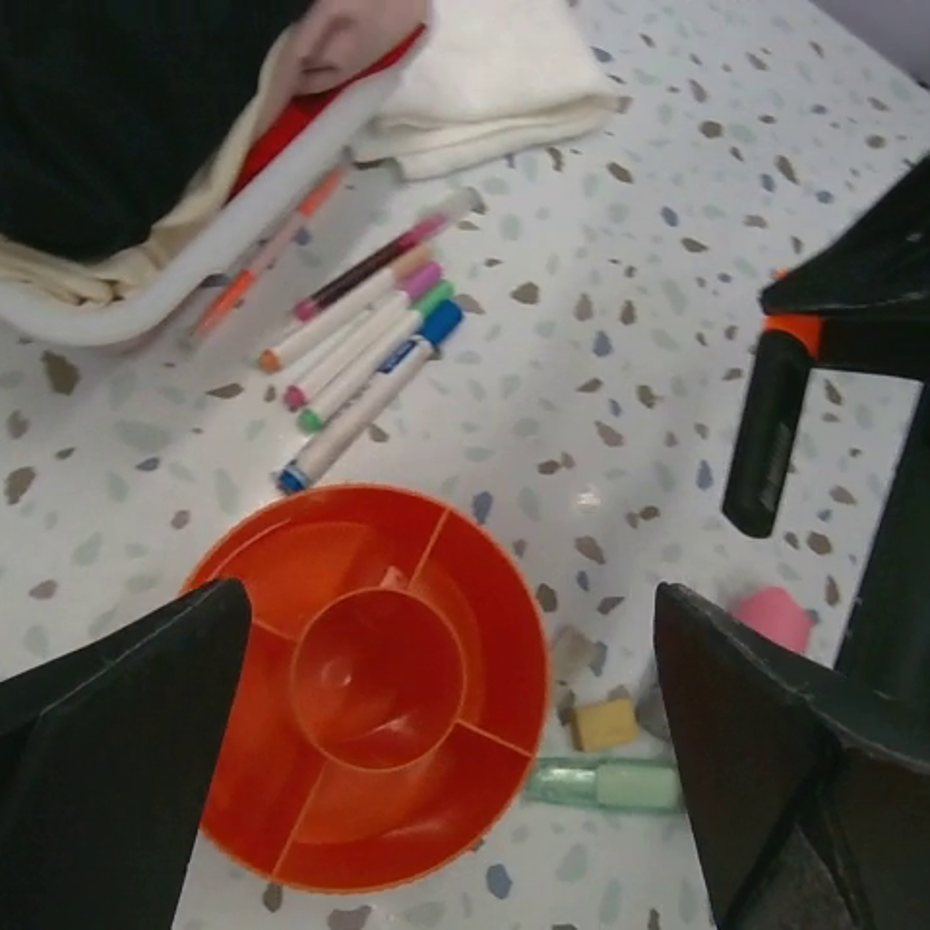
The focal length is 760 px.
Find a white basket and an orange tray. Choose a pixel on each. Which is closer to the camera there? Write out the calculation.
White basket: at (43, 318), depth ≈ 27.5 cm
Orange tray: at (388, 715), depth ≈ 31.9 cm
Depths: 27.5 < 31.9
Answer: white basket
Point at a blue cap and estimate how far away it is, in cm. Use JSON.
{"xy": [440, 324], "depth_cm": 42.8}
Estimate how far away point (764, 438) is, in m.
0.249
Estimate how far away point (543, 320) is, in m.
0.466
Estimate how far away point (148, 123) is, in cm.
30.4
